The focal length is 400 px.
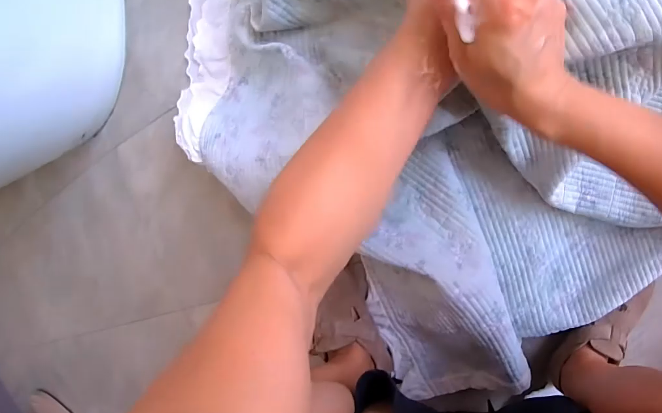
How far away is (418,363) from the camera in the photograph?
0.56m

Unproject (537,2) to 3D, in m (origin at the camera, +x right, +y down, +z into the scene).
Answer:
(0.109, -0.117, 0.181)

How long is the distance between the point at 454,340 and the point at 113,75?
0.64 metres

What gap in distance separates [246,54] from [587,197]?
1.537ft

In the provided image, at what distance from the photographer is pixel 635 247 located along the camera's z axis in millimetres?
385

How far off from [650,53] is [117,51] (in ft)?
2.25

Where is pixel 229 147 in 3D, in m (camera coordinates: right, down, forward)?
(-0.115, -0.065, 0.437)

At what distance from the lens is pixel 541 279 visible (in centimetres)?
45.6

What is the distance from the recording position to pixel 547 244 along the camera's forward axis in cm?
45.7

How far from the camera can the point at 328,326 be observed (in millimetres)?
505

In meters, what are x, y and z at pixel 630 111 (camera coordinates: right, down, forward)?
(0.176, -0.060, 0.185)

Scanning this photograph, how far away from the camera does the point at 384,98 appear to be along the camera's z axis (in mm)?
250

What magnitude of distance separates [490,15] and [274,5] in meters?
0.25

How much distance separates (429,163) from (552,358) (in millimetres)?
343

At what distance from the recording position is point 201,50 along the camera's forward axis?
50.9 centimetres

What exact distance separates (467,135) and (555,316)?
25.7 cm

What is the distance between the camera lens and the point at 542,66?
0.20m

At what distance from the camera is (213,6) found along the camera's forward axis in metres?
0.49
